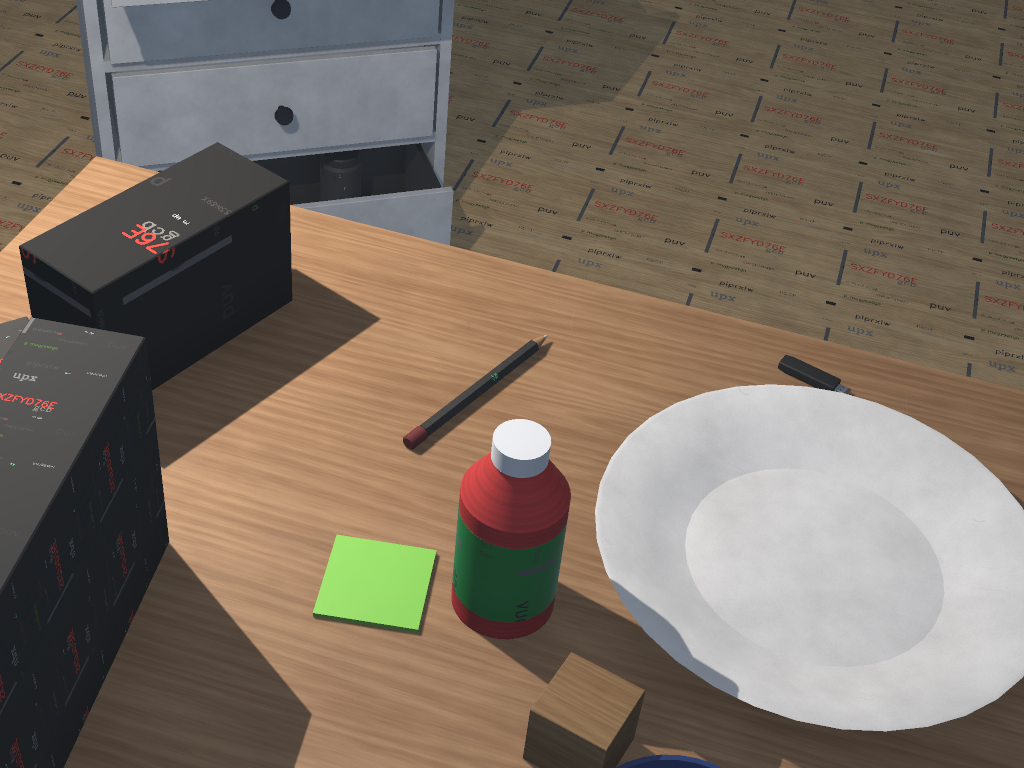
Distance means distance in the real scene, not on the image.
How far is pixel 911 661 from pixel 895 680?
2.0 cm

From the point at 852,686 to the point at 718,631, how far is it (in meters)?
0.078

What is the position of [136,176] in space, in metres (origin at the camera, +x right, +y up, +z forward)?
(-0.286, 0.158, 1.097)

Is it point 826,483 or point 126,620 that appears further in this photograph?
point 826,483

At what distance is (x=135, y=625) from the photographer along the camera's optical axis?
2.572 feet

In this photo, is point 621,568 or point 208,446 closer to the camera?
point 621,568

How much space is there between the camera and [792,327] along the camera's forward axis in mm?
2245

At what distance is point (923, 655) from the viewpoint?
0.805m

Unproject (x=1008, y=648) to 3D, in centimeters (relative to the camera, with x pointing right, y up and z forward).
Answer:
(27.5, -14.7, 79.7)

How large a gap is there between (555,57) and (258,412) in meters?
2.024

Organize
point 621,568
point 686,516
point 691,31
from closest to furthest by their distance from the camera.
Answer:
point 621,568, point 686,516, point 691,31

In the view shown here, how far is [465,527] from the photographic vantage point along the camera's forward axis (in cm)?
75.8

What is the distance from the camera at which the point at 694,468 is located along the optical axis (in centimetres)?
89.7

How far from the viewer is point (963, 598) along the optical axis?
2.750ft

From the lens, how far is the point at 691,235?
2.406m

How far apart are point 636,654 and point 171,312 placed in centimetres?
35.8

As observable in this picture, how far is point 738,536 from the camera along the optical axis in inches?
34.04
